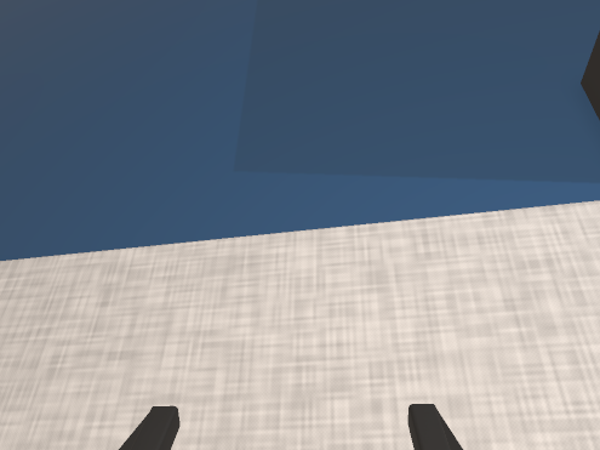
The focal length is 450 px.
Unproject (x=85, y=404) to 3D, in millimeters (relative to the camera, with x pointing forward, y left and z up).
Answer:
(280, 131, -110)

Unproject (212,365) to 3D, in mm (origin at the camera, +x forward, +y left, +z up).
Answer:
(277, 53, -86)

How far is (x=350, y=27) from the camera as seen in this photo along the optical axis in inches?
72.34

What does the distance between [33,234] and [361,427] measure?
5.193 ft

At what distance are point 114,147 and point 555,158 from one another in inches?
58.67

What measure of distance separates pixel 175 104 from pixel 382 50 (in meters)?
0.825

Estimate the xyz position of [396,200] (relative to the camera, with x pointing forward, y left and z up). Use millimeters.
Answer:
(1299, -283, 70)

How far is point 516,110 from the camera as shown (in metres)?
1.398

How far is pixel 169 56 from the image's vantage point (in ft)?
6.514

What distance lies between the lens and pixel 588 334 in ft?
0.787

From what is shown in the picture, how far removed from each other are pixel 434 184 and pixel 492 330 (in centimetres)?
110.3

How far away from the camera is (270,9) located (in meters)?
2.041

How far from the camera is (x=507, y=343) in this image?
246 mm

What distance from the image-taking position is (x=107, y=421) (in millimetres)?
271

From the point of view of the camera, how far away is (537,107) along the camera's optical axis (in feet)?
4.558

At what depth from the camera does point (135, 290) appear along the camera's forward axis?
32.1cm
